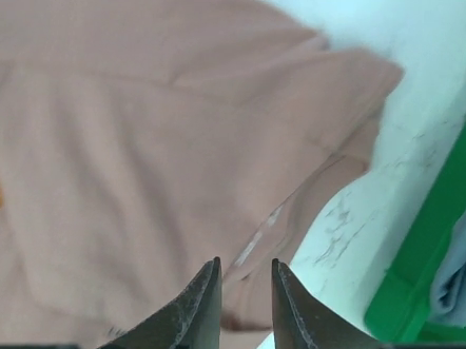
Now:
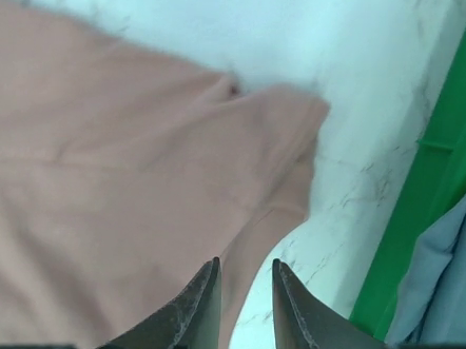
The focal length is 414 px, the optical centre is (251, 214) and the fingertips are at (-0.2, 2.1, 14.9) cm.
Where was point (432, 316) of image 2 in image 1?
out of view
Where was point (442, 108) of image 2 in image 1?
out of view
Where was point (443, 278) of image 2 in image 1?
out of view
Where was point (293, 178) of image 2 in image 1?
[365, 132]
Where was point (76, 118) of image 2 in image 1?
[191, 48]
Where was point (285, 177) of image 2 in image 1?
[358, 129]
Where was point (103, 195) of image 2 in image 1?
[203, 121]
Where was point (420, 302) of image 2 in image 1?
out of view
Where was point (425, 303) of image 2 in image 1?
out of view
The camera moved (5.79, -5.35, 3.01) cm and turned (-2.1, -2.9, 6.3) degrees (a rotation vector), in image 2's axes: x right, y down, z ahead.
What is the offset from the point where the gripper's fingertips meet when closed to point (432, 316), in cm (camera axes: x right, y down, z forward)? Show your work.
Same point in image 1: out of view, so can't triangulate
Estimated depth ≈ 20.8 cm
Right of the camera = (x − centre x) × depth / focal length = (432 − 251) × 20.8 / 414 = 9.1 cm
Down from the camera = (y − centre y) × depth / focal length = (316 − 214) × 20.8 / 414 = 5.1 cm
Offset = (right, down, depth) − fingertips = (9.1, 5.1, 20.8) − (-0.2, 2.1, 14.9) = (9.3, 3.0, 5.9) cm
Would closing now pinch that exact spot? no
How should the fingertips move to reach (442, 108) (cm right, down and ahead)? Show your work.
Same point in image 1: out of view, so can't triangulate
Estimated depth ≈ 24.8 cm
Right of the camera ≈ 11.6 cm
Down from the camera ≈ -6.4 cm
Offset = (right, down, depth) − fingertips = (11.6, -6.4, 24.8) − (-0.2, 2.1, 14.9) = (11.8, -8.5, 9.9) cm
Would closing now pinch that exact spot? no
